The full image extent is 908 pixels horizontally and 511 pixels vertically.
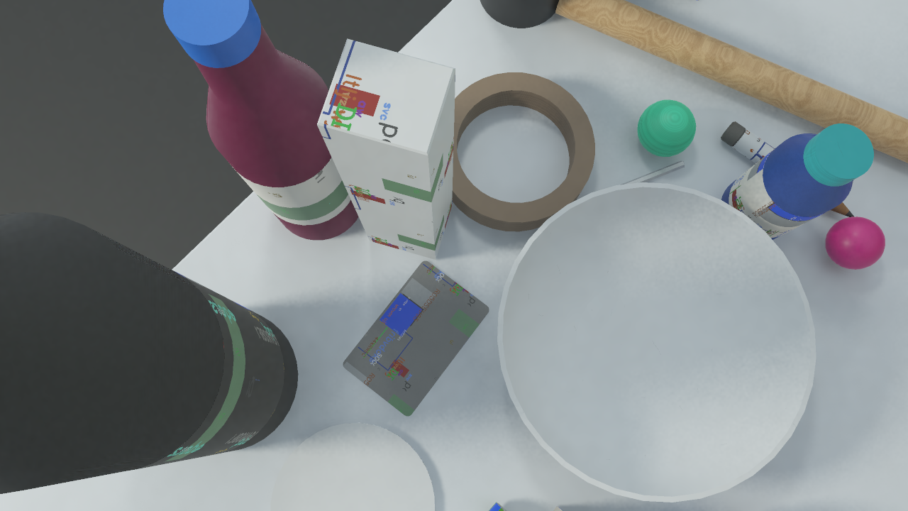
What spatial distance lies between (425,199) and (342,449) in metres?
0.186

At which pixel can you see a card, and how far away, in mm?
(416, 338), 461 mm

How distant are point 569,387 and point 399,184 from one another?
0.192 meters

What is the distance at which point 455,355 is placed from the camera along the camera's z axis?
459 millimetres

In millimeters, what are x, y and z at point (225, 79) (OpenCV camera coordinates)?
(-87, -67, 278)

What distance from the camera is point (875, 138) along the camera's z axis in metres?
0.473

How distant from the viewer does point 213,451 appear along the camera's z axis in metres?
0.367

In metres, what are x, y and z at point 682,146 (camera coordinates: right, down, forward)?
(0.145, -0.069, 0.463)

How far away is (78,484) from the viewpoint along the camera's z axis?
441 mm

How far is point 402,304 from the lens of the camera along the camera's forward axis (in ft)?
1.527

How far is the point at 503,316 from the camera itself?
0.417 metres

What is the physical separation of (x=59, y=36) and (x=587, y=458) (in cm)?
113.5

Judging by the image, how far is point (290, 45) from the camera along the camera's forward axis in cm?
116.9

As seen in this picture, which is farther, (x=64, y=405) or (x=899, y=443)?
(x=899, y=443)

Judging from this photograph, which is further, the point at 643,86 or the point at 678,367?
the point at 643,86

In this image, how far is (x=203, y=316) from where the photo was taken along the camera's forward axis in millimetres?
288

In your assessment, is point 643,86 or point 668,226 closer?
point 668,226

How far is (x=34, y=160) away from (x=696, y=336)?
1061mm
